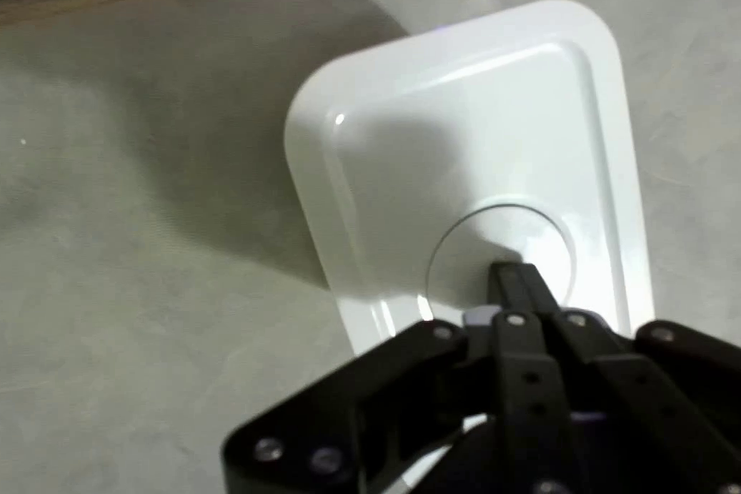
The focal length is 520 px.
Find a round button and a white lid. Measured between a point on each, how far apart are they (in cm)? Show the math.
Round button: pixel (504, 234), depth ~ 17.8 cm
White lid: pixel (460, 123), depth ~ 16.4 cm
Gap in the image plane ~ 3.8 cm
Depth gap = 17.8 - 16.4 = 1.4 cm
Total distance = sqrt(gap in the image plane**2 + depth gap**2) = sqrt(3.8**2 + 1.4**2) = 4.0 cm
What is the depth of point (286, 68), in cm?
28.9
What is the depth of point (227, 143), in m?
0.294
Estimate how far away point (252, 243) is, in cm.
31.4
